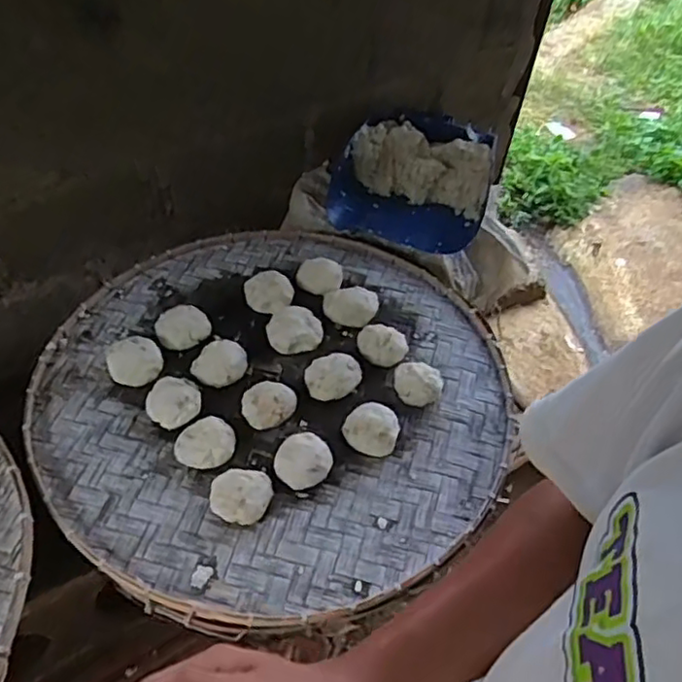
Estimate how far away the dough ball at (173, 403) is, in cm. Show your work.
Endpoints: (144, 404), (201, 404)
Actual size ≈ 8.5 cm
Size in the image = 201 − 144 = 57 px
Focal length ≈ 640 px
Distance = focal length × actual size / size in the image = 640 × 8.5 / 57 = 95.4 cm
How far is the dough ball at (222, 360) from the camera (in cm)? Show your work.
Endpoints: (191, 363), (248, 363)
Actual size ≈ 8.8 cm
Size in the image = 248 − 191 = 57 px
Distance = focal length × actual size / size in the image = 640 × 8.8 / 57 = 98.8 cm
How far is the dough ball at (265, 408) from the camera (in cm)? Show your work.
Endpoints: (241, 403), (297, 403)
Actual size ≈ 8.4 cm
Size in the image = 297 − 241 = 56 px
Distance = focal length × actual size / size in the image = 640 × 8.4 / 56 = 96.0 cm
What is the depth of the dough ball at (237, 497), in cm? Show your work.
Endpoints: (209, 495), (273, 494)
Actual size ≈ 8.6 cm
Size in the image = √((273 − 209)² + (495 − 494)²) = 64 px
Distance = focal length × actual size / size in the image = 640 × 8.6 / 64 = 86.0 cm
